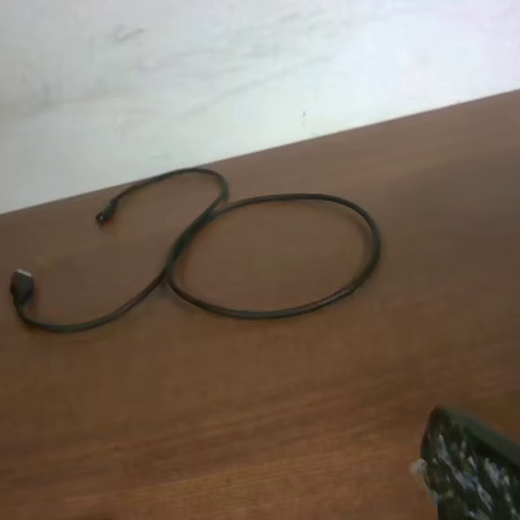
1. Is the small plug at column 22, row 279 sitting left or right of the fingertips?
Left.
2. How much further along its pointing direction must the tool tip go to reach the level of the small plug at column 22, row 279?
About 0.32 meters.
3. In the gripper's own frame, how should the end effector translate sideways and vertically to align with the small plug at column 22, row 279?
Left: 0.18 meters, down: 0.14 meters.
